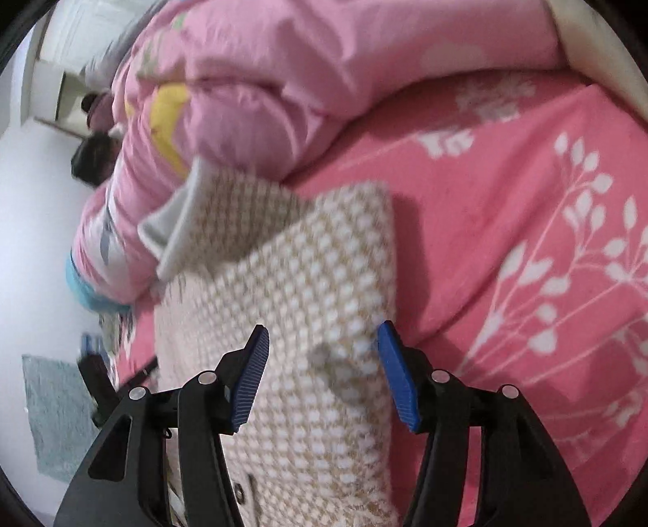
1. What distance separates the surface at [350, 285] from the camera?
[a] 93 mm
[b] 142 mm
[b]
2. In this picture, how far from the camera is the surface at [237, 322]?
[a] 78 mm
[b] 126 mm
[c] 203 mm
[c]
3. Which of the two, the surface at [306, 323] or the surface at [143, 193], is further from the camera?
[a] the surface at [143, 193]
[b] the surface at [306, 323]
[a]
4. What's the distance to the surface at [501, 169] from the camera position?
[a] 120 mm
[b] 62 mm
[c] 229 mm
[a]
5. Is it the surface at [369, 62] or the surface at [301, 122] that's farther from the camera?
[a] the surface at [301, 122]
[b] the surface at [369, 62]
[a]
